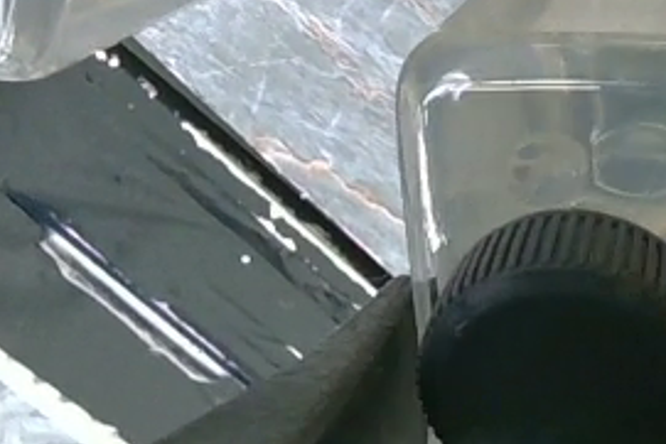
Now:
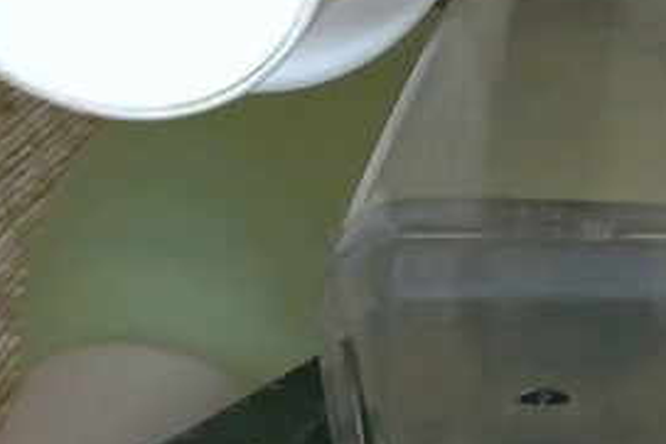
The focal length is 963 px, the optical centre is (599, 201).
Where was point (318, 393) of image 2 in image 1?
on the gripper
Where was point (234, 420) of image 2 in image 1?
on the gripper
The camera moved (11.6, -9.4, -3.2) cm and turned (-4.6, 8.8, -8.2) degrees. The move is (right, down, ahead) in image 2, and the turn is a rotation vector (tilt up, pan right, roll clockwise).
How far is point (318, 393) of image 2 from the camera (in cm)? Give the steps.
Match in image 1: it moves with the camera, so can't triangulate
Depth by eye ≈ 9.9 cm
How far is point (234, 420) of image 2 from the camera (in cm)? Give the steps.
Match in image 1: it moves with the camera, so can't triangulate
Depth by eye ≈ 9.1 cm
